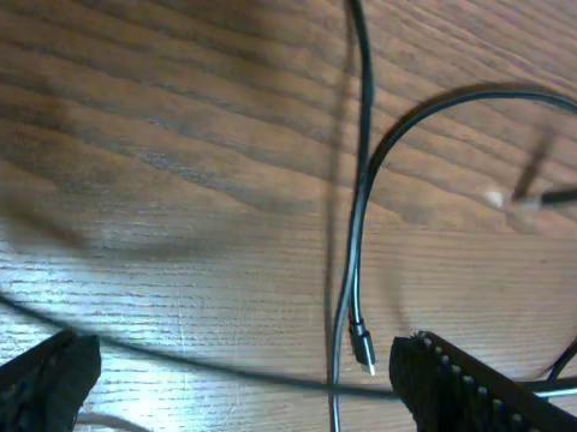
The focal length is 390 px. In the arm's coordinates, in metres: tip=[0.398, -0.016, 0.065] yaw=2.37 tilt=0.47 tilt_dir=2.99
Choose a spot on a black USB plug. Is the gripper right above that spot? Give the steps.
Black USB plug: pixel (358, 334)
Going straight down, the gripper lands at: (177, 266)
Gap right in the image ≈ 0.094 m
Gap up in the image ≈ -0.048 m
Image right, in the arm's axes = (cos(yaw), sin(yaw)) = (cos(2.37), sin(2.37)) = (-0.717, 0.697)
Image up, in the arm's axes = (-sin(yaw), cos(yaw)) = (-0.697, -0.717)
Move = gap right × image right + gap up × image up = 0.094 × (-0.717, 0.697) + (-0.048) × (-0.697, -0.717) = (-0.034, 0.100) m
Goal = tip + move = (0.398, -0.016) + (-0.034, 0.100) = (0.364, 0.084) m
Length of the move = √((-0.034)² + 0.100²) = 0.106 m
Lined up (within 0.02 m)? 0.106 ≥ 0.02, so no
